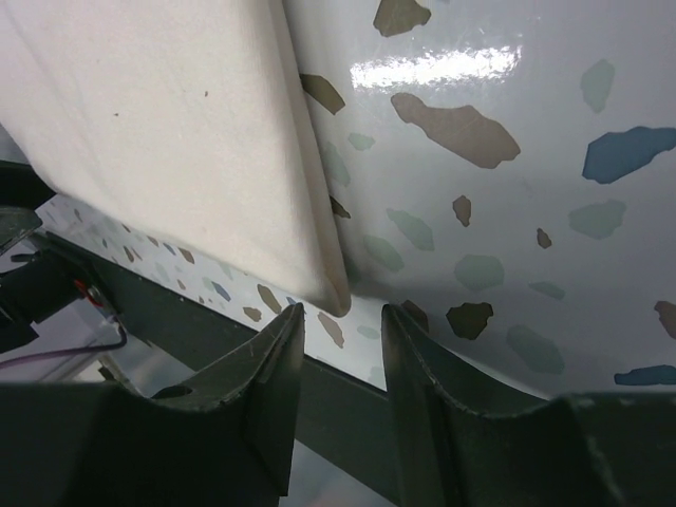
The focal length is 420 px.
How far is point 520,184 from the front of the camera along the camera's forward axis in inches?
3.56

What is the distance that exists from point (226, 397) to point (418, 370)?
39mm

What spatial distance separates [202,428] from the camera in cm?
4.7

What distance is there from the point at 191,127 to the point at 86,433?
0.12m

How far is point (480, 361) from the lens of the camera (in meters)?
0.14

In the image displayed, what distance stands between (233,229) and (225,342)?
0.16 metres

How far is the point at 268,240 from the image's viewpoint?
0.14 meters

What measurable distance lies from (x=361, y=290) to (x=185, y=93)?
0.09 meters

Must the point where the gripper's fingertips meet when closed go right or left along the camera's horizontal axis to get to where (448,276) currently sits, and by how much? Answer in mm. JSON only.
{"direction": "right", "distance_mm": 31}

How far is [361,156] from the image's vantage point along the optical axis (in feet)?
0.37

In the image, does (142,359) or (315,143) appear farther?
(142,359)

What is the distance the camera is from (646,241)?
0.08 meters

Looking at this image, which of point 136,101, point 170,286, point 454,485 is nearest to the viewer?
point 454,485

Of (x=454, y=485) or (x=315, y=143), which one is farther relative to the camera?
(x=315, y=143)

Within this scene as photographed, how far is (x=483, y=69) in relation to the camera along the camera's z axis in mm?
81

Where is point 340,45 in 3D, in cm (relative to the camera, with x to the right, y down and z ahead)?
(-0.1, -5.1, 9.7)

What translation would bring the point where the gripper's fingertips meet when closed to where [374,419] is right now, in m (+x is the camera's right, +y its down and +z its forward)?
(0.016, 0.063, 0.060)

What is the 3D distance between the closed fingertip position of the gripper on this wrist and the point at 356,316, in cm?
1.8

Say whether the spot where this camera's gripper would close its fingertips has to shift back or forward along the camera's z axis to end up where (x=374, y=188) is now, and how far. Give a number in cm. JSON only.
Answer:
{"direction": "back", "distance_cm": 3.1}

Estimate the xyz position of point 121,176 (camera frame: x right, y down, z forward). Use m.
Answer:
(-0.105, -0.039, 0.192)

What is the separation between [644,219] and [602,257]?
12mm

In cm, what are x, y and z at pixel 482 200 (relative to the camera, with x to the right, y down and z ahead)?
(3.2, -1.4, 9.9)

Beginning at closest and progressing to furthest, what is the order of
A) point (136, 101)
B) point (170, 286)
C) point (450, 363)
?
point (450, 363) → point (136, 101) → point (170, 286)

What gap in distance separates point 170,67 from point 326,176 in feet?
0.19

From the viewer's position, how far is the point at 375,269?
0.14 meters

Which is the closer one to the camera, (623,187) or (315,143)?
(623,187)

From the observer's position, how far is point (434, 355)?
93 millimetres
